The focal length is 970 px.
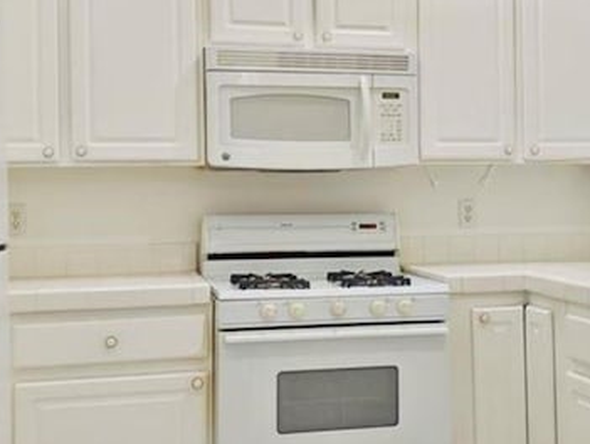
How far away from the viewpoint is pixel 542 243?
389 centimetres

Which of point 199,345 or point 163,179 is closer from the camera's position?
point 199,345

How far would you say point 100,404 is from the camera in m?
3.02

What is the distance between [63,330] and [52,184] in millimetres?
735

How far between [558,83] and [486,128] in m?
0.33

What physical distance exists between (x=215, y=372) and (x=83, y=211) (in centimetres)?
89

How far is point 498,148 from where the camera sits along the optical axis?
11.6ft

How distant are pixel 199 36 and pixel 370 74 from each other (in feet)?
1.98

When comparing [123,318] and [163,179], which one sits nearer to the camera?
[123,318]

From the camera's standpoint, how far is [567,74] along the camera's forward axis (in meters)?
3.55

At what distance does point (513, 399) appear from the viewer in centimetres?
324

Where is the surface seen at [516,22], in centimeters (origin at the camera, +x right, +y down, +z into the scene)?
(82, -73, 351)

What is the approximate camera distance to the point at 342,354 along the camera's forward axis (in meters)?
3.06

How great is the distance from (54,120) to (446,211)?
1.52 m

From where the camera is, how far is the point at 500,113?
3.52 metres

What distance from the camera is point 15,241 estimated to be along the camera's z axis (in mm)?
3508

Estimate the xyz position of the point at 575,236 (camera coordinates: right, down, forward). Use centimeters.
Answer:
(114, 6, 391)

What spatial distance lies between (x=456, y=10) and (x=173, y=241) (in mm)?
1331

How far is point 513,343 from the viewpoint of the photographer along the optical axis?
10.6ft

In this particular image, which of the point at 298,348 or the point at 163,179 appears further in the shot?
the point at 163,179

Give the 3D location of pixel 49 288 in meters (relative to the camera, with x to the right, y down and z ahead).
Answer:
(-0.75, 0.20, 3.08)
